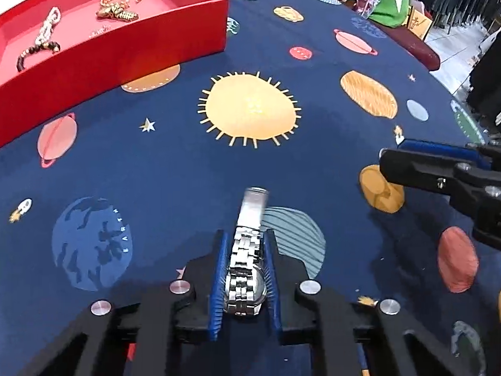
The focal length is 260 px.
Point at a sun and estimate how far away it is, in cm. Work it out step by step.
Position in the image: (251, 109)
Edge pixels: (197, 106), (299, 112)
Span in the image = √((299 − 197)² + (112 − 106)²) = 102 px
Physical span ≈ 7.1 cm
Distance from the camera = focal length × physical span / span in the image = 260 × 7.1 / 102 = 18.1 cm
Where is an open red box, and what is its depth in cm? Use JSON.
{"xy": [142, 49], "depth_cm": 16.5}
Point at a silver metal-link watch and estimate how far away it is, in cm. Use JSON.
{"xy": [247, 263], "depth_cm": 10.9}
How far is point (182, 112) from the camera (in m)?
0.168
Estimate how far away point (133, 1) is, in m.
0.264
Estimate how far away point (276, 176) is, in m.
0.151
